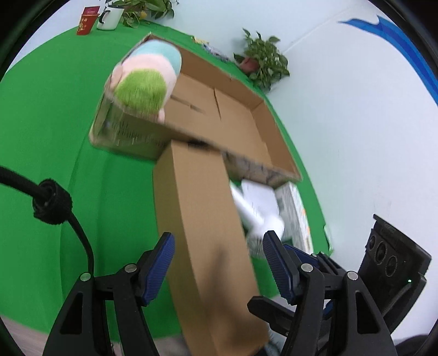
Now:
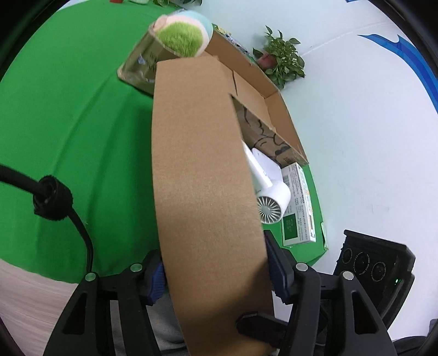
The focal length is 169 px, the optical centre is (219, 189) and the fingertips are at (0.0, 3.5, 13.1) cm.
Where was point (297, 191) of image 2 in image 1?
[292, 215]
